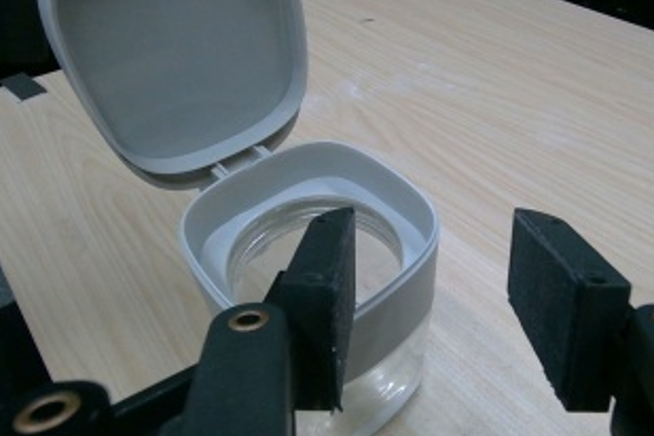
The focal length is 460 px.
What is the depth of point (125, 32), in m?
0.140
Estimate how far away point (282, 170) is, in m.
0.180
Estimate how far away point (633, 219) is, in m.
0.295
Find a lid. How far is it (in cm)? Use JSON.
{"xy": [176, 34], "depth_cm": 14.9}
